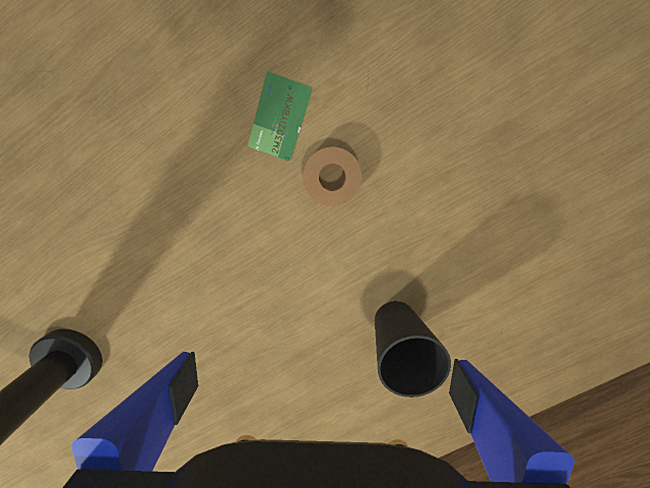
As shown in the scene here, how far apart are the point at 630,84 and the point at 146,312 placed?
666mm

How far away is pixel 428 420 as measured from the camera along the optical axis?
0.508m

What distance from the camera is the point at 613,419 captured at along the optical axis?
46.4cm

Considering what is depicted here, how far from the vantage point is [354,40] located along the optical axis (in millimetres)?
350

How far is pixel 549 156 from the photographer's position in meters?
0.388

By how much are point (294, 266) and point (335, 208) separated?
9.6cm

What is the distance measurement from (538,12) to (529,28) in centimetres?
1.7

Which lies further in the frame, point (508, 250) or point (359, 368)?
point (359, 368)

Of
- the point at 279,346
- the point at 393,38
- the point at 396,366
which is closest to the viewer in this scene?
the point at 393,38

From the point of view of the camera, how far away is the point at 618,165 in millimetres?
392

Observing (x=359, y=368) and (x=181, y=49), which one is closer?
(x=181, y=49)

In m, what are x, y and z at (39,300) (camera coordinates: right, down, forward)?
(-0.396, 0.078, 0.442)

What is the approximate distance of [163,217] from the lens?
408 millimetres

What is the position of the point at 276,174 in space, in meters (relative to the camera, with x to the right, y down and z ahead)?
(-0.059, -0.086, 0.393)

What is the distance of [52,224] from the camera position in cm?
41.0

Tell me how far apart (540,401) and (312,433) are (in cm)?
36.3

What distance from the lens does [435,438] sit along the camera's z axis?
520mm
